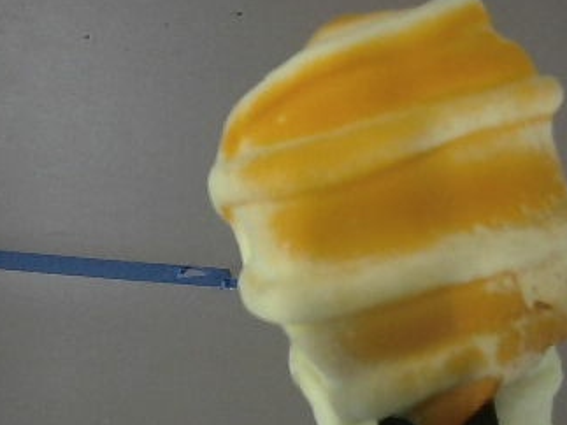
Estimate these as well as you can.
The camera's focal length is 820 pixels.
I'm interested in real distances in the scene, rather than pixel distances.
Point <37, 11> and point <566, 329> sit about 0.282 metres from each other.
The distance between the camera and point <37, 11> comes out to 0.356 metres.
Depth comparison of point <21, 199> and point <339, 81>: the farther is point <21, 199>.
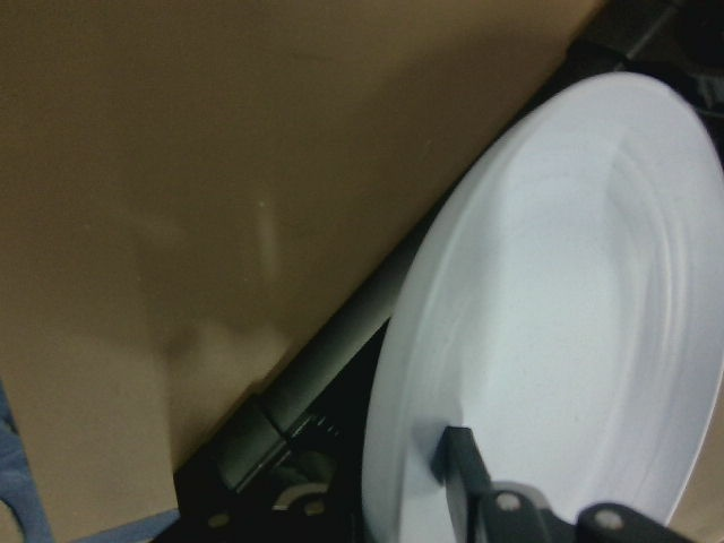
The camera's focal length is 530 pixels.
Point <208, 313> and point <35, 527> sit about 0.094 metres from each other.
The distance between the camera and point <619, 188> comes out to 0.190 metres.
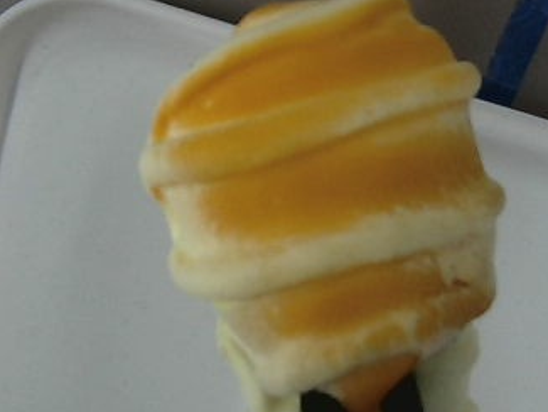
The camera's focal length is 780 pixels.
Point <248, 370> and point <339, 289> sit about 0.025 metres from each other.
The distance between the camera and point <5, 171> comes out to 0.214 metres.
